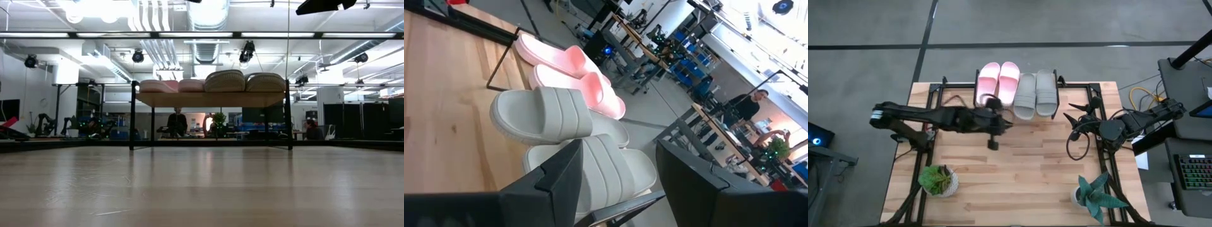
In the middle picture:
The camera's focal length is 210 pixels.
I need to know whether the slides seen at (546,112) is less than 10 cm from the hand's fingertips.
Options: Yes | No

No

